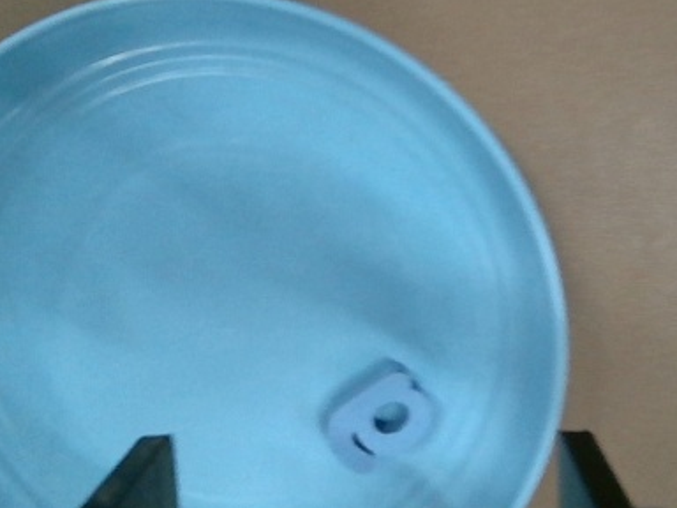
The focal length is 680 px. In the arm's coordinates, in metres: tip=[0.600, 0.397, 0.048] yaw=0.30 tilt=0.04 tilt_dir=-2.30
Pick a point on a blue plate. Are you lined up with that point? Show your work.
Blue plate: pixel (57, 212)
Where the gripper would land: (381, 373)
Offset right in the picture ≈ -0.094 m
Offset up in the picture ≈ 0.051 m
Picture right, in the arm's axes = (cos(yaw), sin(yaw)) = (cos(0.30), sin(0.30)) = (0.955, 0.296)
Picture up, in the arm's axes = (-sin(yaw), cos(yaw)) = (-0.296, 0.955)
Move = offset right × picture right + offset up × picture up = -0.094 × (0.955, 0.296) + 0.051 × (-0.296, 0.955) = (-0.105, 0.021) m
Goal = tip + move = (0.600, 0.397) + (-0.105, 0.021) = (0.495, 0.418) m
Distance to move = √((-0.105)² + 0.021²) = 0.107 m
Lined up (within 0.02 m)? 0.107 ≥ 0.02, so no
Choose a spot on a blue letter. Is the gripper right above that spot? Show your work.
Blue letter: pixel (378, 417)
Where the gripper would land: (381, 373)
Offset right in the picture ≈ -0.001 m
Offset up in the picture ≈ -0.014 m
Picture right, in the arm's axes = (cos(yaw), sin(yaw)) = (cos(0.30), sin(0.30)) = (0.955, 0.296)
Picture up, in the arm's axes = (-sin(yaw), cos(yaw)) = (-0.296, 0.955)
Move = offset right × picture right + offset up × picture up = -0.001 × (0.955, 0.296) + (-0.014) × (-0.296, 0.955) = (0.003, -0.014) m
Goal = tip + move = (0.600, 0.397) + (0.003, -0.014) = (0.603, 0.383) m
Distance to move = √(0.003² + (-0.014)²) = 0.014 m
Lined up (within 0.02 m)? 0.014 < 0.02, so yes
